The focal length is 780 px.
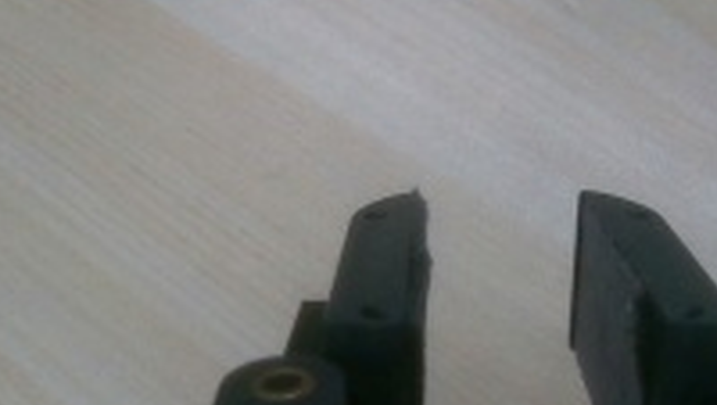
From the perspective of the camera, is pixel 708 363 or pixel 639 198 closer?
pixel 708 363

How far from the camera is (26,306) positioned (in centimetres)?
17.3

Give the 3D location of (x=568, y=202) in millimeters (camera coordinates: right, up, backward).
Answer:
(41, 0, -148)

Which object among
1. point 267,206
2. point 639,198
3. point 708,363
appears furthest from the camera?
point 267,206

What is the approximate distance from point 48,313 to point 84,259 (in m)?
0.01

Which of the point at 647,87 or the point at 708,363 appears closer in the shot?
the point at 708,363

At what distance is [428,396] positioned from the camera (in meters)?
0.14

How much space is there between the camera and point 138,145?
0.578 ft

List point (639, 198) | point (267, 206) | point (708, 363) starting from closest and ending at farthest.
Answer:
point (708, 363) < point (639, 198) < point (267, 206)

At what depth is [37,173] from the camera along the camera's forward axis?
0.595 feet

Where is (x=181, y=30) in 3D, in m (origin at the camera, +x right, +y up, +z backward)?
(-0.040, 0.039, -0.181)

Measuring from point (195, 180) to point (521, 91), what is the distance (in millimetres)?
72

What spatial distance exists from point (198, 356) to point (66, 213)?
4.6 cm

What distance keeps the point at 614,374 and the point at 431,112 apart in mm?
85

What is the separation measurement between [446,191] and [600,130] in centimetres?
3.3

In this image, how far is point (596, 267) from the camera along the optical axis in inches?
3.67

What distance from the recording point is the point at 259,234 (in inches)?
6.42

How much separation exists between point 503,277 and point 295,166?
0.05 metres

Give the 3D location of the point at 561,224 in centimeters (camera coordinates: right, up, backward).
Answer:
(3.9, -0.4, -14.7)

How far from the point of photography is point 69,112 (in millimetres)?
183

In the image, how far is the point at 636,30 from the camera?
0.501ft

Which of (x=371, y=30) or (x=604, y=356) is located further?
(x=371, y=30)

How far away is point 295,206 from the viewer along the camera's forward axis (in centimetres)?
16.3
